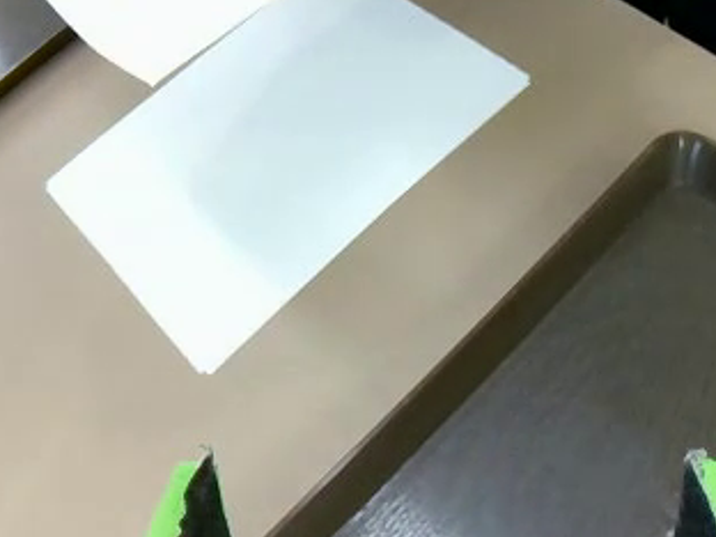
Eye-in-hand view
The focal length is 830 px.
Of the surface at <577, 60> and the surface at <317, 476>, the camera is farther from the surface at <577, 60>.
The distance from the camera to the surface at <411, 400> is 44.1 centimetres.
The surface at <501, 35> appears at a camera distance of 58.1 centimetres.
The surface at <588, 384> sits 44.8 centimetres from the camera.
The z-distance from the camera to the surface at <118, 81> is 63.1 centimetres.
